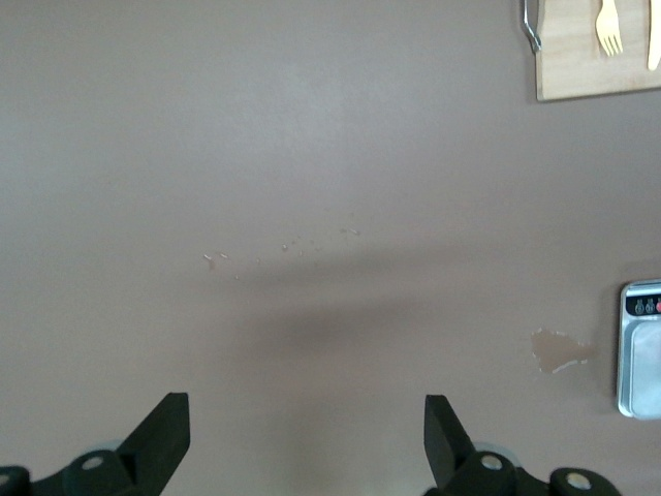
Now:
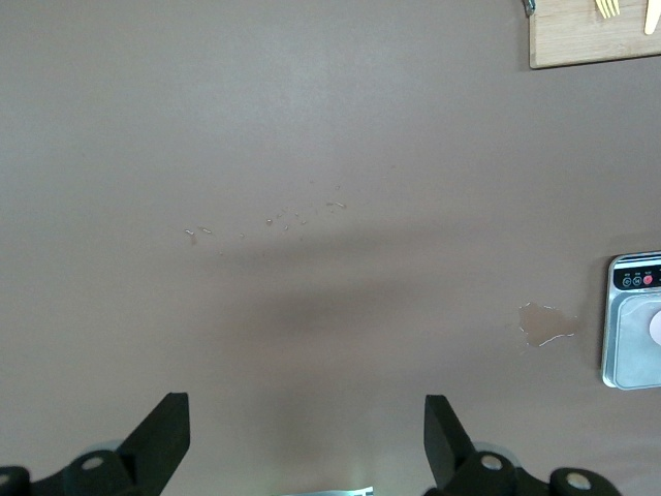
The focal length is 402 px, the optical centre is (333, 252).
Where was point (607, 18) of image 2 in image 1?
[611, 55]
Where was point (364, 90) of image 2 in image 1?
[377, 122]
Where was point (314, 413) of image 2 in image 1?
[326, 438]
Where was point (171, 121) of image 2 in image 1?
[193, 151]
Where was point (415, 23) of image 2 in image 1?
[426, 59]
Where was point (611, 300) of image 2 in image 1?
[624, 326]
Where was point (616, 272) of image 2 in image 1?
[628, 298]
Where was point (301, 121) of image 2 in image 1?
[316, 151]
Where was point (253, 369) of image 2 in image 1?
[266, 393]
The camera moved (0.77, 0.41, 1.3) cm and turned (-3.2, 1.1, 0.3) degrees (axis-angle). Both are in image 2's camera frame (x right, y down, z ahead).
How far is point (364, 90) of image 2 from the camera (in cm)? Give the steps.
In image 1: (377, 122)
Lens distortion: small
Without the rotation = (377, 122) rotated by (3.2, -1.1, -0.3) degrees = (369, 97)
Parallax in y = 97 - 90 = 7 px, too small to triangulate
Estimated depth ≈ 49.4 cm
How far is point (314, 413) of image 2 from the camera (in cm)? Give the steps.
In image 1: (326, 438)
Lens distortion: small
Without the rotation = (326, 438) rotated by (3.2, -1.1, -0.3) degrees = (319, 412)
Parallax in x = 319 - 314 = 5 px, too small to triangulate
Estimated depth ≈ 60.1 cm
